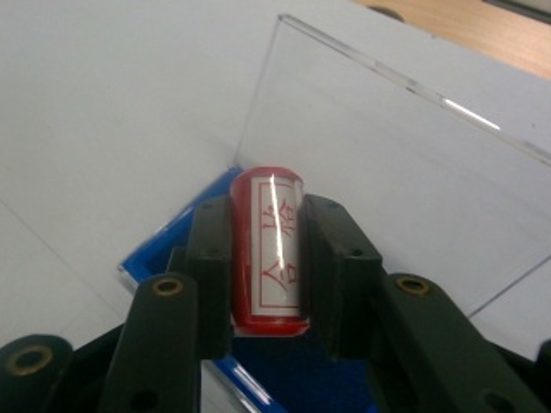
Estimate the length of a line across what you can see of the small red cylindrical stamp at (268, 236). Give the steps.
True size ≈ 4.5 cm
Edge pixels: (268, 167), (270, 334)
Size in pixels = √((270 − 268)² + (334 − 167)²) = 167 px
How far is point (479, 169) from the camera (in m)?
0.219
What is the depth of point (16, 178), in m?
0.233
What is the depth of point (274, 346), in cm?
16.6
